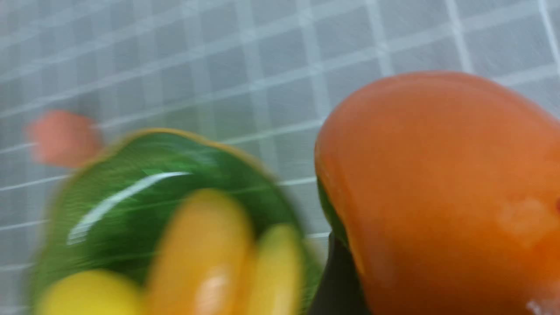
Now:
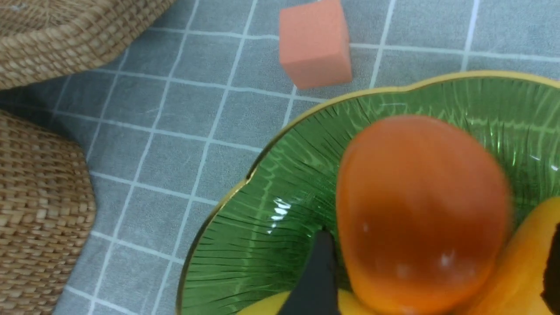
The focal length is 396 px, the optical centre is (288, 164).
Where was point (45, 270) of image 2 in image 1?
out of view
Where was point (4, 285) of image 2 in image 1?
out of view
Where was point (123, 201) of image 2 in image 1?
out of view
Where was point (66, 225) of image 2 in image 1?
out of view
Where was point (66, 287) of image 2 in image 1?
out of view
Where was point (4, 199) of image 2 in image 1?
out of view
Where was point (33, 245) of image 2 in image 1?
out of view
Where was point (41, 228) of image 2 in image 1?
out of view
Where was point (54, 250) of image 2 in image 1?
out of view
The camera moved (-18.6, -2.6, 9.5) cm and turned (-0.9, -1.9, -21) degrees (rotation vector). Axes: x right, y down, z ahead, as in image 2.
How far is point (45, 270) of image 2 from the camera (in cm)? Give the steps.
Match in image 1: out of view, so can't triangulate
Depth ~ 24.9 cm
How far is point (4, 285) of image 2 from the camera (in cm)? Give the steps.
Match in image 1: out of view, so can't triangulate
Depth ~ 22.6 cm
